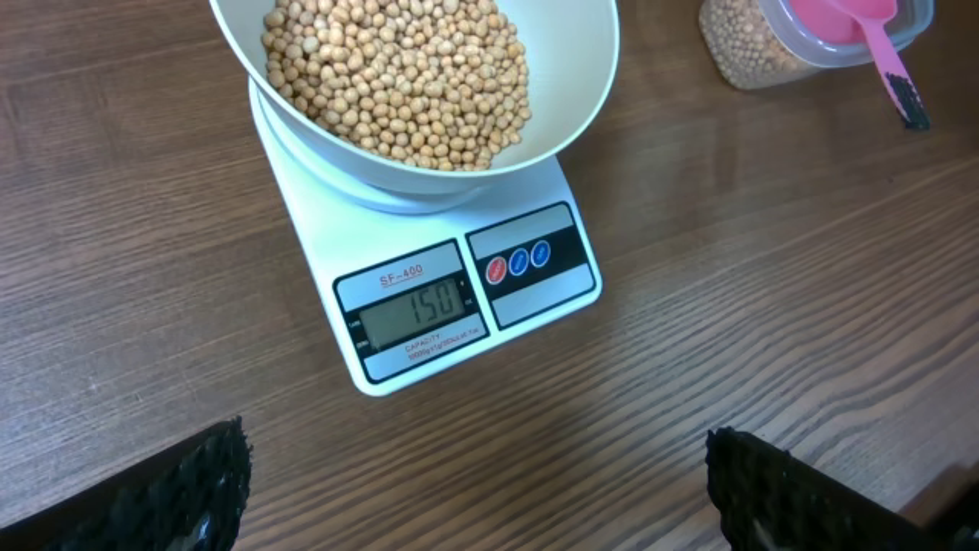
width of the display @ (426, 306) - 0.02 metres
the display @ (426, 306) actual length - 0.05 metres
